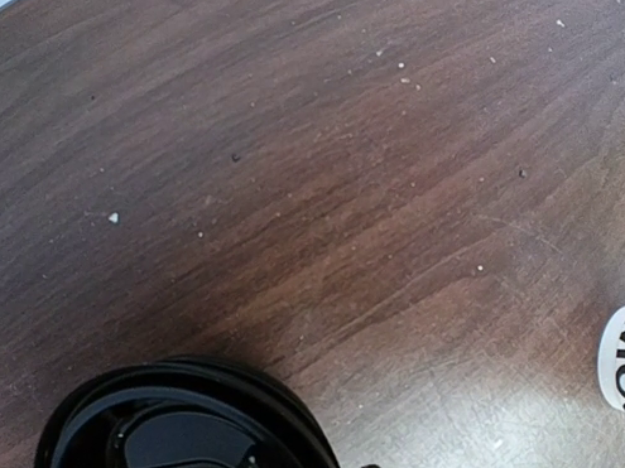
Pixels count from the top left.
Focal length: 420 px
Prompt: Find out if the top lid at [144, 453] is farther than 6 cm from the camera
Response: yes

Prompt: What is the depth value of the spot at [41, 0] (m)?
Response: 0.161 m

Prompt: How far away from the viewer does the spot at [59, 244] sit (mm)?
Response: 146 mm

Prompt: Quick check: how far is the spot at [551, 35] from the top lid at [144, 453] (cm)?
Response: 29.2 cm

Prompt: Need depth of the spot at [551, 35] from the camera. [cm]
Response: 21.7 cm

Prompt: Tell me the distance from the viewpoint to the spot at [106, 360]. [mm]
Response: 142 mm

